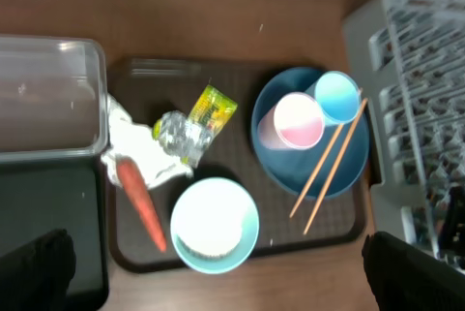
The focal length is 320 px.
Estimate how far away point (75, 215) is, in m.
0.409
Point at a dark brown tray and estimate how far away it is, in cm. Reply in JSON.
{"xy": [157, 86], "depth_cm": 47.2}
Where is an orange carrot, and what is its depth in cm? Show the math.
Position in the image: (130, 174)
Edge pixels: (121, 158), (166, 249)
Span in pixels = √((166 - 121)² + (249 - 158)²) = 102 px
Real span ≈ 13.5 cm
Distance from the camera = focal length · real span / span in pixels = 320 · 13.5 / 102 = 42.4 cm
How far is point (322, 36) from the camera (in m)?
0.578
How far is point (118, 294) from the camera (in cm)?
40.8
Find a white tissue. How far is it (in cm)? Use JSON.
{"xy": [133, 145], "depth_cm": 43.2}
